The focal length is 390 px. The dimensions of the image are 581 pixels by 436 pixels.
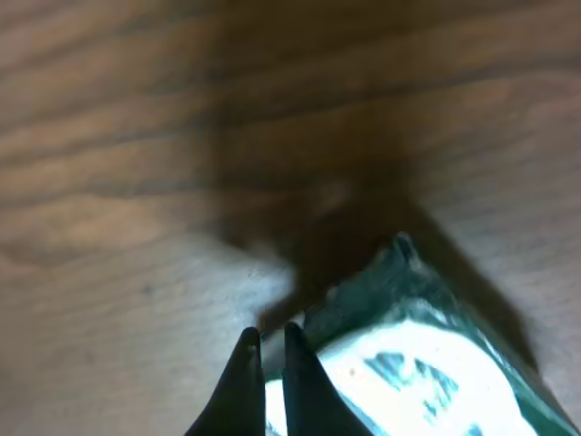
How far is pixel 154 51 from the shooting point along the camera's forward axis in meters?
0.11

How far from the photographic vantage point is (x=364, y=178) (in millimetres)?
113

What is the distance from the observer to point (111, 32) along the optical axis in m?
0.11

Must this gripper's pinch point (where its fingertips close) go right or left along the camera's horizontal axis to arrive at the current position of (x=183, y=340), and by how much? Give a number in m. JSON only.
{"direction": "left", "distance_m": 0.030}

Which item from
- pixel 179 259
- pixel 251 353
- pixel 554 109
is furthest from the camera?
pixel 179 259

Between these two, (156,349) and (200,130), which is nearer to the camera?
(200,130)

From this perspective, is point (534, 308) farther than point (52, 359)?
No

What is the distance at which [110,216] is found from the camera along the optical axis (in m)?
0.12

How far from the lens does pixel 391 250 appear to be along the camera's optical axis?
11.6 centimetres

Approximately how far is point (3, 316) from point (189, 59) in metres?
0.12

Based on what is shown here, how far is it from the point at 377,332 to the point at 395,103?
0.06m

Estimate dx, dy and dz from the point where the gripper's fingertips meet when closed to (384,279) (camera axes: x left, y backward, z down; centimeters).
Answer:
(-3.0, -0.3, -2.0)

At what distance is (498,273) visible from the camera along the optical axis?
0.380 ft

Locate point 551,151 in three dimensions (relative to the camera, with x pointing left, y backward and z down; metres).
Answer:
(-0.067, -0.106, -0.017)

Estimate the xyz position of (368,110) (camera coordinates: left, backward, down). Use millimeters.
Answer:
(-21, -109, -29)

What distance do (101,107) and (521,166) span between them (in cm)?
12.1

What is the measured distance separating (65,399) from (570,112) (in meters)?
0.19

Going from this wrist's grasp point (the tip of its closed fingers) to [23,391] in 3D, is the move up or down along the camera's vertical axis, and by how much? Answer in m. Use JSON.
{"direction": "down", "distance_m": 0.035}

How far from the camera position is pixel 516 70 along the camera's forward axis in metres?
0.10

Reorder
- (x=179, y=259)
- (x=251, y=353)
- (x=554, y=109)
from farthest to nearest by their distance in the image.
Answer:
(x=179, y=259) > (x=554, y=109) > (x=251, y=353)

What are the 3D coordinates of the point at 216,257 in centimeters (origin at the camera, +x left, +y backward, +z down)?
(2.4, -12.4, 1.3)

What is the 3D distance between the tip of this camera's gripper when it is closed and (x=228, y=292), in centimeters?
3.6

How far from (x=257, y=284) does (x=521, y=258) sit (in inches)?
3.01

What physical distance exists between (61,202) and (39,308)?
0.140 feet

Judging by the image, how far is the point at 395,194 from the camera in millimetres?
114

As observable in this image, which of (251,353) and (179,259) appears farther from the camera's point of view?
(179,259)

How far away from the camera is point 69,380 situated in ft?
0.47
